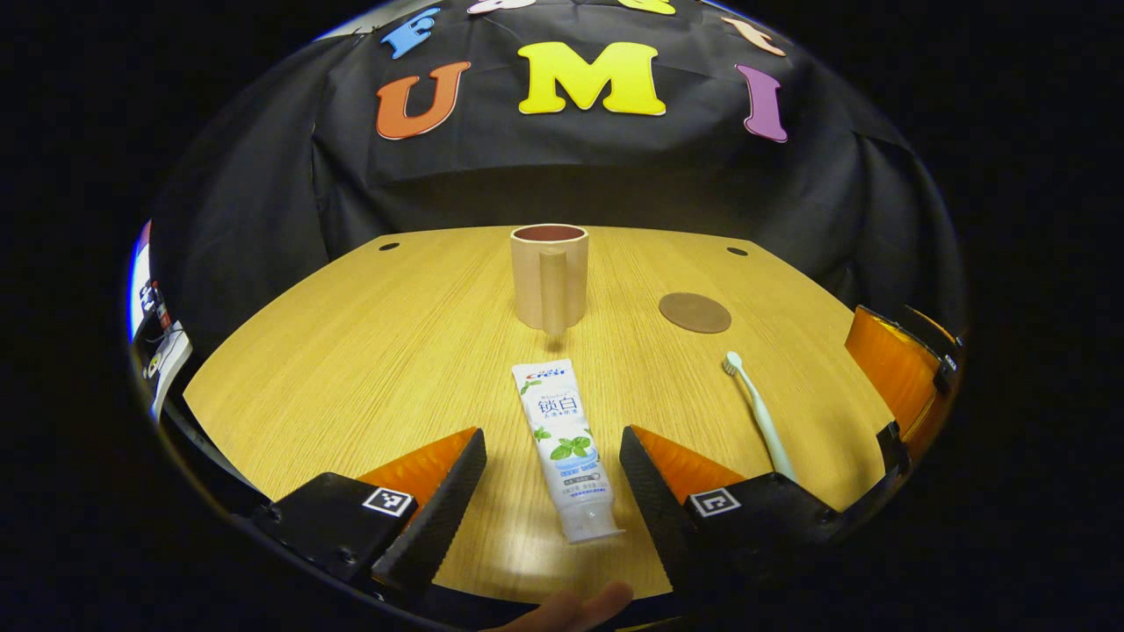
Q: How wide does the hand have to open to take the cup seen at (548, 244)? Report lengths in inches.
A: 2.7 inches.
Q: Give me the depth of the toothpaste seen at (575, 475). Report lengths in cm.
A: 13.6 centimetres.
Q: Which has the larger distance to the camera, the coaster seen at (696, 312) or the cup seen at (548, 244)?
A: The coaster.
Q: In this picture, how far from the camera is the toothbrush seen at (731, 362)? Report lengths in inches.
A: 8.6 inches.
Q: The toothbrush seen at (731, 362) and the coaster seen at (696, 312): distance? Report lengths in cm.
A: 10.8 centimetres.
